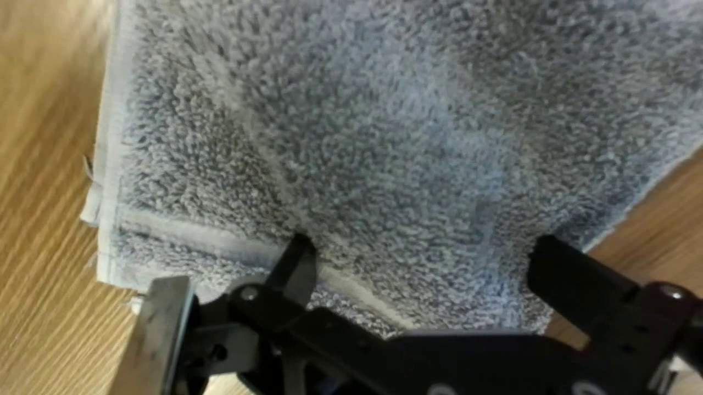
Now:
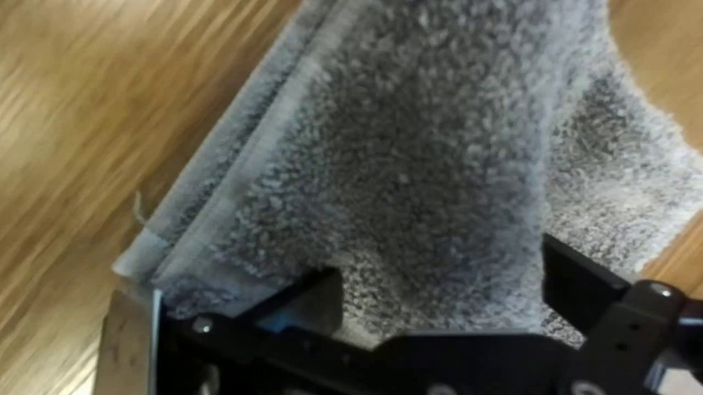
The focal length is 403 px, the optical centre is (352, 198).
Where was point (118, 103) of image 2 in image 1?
out of view
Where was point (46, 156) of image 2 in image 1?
out of view
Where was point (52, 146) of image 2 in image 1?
out of view
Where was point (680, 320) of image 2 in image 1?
on the gripper
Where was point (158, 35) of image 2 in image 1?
out of view
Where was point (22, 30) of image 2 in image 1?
out of view
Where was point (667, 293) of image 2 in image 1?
on the gripper
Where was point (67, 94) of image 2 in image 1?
out of view
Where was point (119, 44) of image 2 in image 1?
out of view
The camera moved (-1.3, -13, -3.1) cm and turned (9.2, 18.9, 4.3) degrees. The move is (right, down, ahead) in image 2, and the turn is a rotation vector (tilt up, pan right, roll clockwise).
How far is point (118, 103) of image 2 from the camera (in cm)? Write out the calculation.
In image 1: out of view, so can't triangulate
Depth ~ 10.7 cm
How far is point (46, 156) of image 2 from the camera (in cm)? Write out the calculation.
In image 1: out of view, so can't triangulate
Depth ~ 10.6 cm
